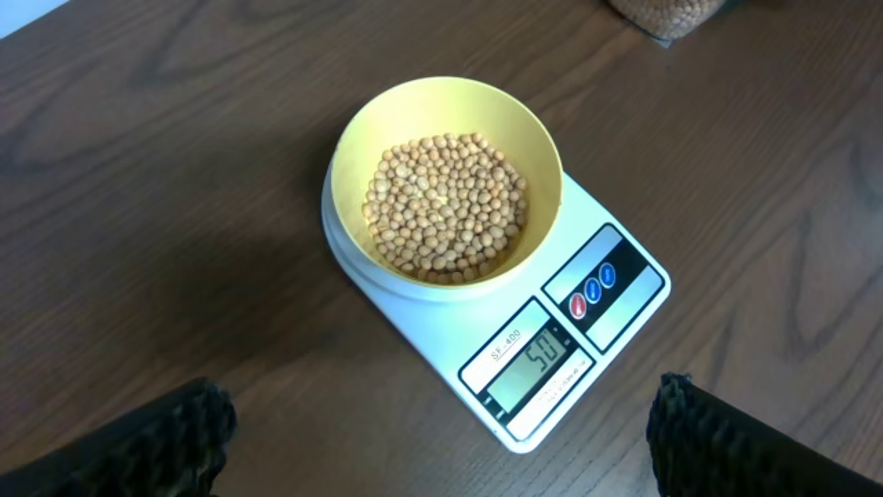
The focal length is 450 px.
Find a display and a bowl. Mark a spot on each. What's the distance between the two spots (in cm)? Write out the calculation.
Display: pixel (544, 352), depth ≈ 27.1 cm
Bowl: pixel (433, 105), depth ≈ 26.7 cm
Offset across the image ≈ 16.2 cm
Depth offset = 27.1 - 26.7 = 0.4 cm
Distance = √(offset across the image² + depth offset²) = √(16.2² + 0.4²) = 16.2 cm
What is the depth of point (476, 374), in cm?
26.2
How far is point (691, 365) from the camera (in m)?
0.291
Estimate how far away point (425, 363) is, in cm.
28.2
